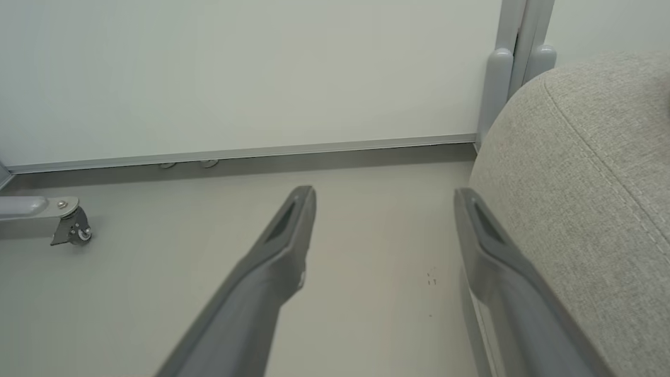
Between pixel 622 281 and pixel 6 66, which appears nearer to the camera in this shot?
pixel 622 281

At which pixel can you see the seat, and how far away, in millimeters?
[627,197], 166 millimeters

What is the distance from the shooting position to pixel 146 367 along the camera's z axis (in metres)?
0.482

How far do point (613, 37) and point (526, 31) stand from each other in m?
0.138

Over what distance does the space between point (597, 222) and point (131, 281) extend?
62.8cm

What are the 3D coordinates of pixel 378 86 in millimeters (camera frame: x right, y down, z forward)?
(72, -167, 558)

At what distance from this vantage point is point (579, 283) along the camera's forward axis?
176 millimetres

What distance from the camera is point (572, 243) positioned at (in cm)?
18.6

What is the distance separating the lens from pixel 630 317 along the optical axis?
14.7 centimetres

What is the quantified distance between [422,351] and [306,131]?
0.395 m

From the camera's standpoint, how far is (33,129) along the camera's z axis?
66.0 centimetres

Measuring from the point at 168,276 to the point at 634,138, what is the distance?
611 mm

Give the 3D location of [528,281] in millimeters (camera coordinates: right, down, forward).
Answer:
(40, 20, 70)

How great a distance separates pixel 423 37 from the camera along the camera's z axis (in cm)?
49.8

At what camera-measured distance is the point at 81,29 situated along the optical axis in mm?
525

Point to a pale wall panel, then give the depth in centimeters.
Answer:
(238, 35), 51.7 centimeters

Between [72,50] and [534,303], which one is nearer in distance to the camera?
[534,303]

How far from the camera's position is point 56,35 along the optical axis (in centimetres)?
53.4
